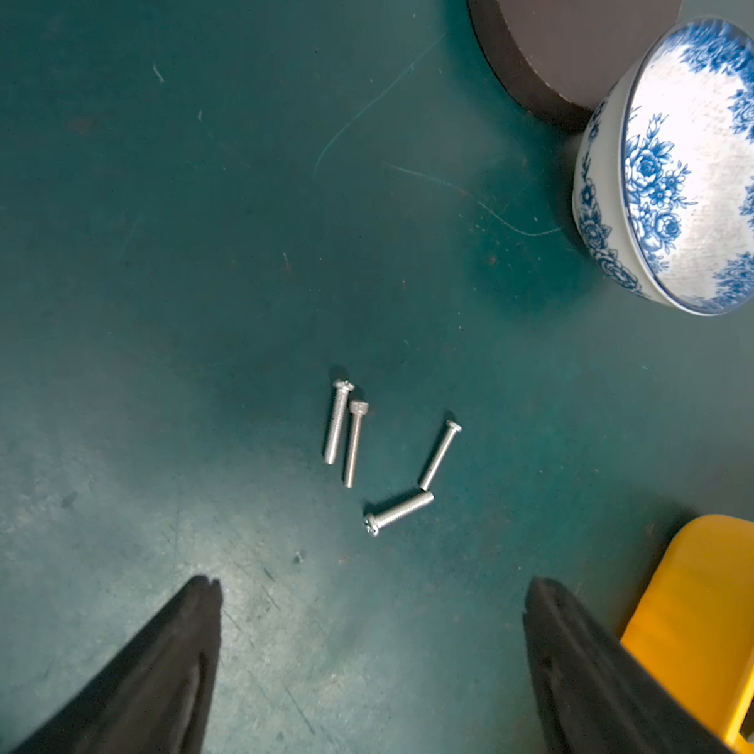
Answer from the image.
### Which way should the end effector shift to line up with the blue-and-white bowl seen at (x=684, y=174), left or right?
For the blue-and-white bowl seen at (x=684, y=174), it's right.

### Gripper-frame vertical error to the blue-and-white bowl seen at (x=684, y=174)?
Shift 72 mm up.

